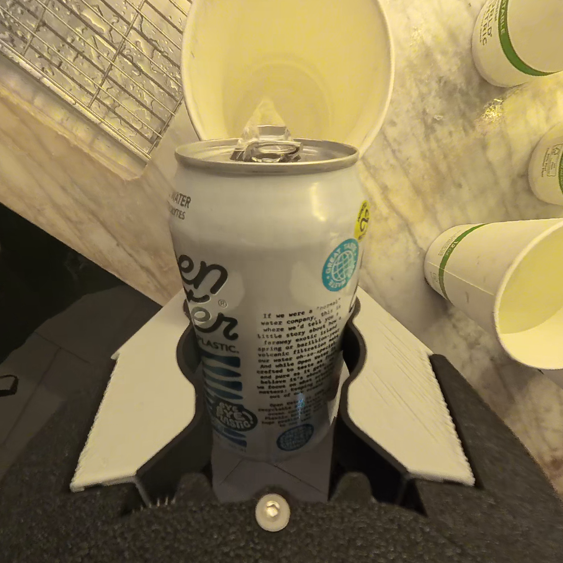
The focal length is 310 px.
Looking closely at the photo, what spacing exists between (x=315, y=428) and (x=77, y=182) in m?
0.253

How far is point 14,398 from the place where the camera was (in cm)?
122.4

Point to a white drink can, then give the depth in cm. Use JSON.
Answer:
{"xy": [266, 288], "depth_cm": 8.3}

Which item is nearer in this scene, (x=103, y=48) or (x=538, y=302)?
(x=538, y=302)

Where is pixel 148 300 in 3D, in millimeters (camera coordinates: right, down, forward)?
(-507, 79, 1166)

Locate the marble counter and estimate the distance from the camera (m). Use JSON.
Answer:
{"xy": [421, 169], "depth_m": 0.257}

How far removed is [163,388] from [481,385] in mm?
339

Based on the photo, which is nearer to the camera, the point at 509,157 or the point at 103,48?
the point at 103,48

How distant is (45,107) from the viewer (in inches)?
9.26

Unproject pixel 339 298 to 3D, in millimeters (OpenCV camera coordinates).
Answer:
(18, 6, 93)

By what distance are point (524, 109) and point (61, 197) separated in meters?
0.360

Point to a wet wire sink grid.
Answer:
[75,41]

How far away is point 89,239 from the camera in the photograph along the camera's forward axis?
256 millimetres

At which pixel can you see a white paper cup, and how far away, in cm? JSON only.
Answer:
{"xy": [286, 49], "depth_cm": 15.7}

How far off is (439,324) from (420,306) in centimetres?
2.8

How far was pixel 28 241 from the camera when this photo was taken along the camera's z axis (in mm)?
348

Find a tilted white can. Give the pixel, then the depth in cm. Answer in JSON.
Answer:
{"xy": [262, 264], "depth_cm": 7.9}

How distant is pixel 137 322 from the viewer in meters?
1.177

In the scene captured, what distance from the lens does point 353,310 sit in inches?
4.47

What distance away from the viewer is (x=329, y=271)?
0.279 feet

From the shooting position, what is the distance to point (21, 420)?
125.4 centimetres

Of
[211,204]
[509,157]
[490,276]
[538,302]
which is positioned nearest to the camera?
[211,204]
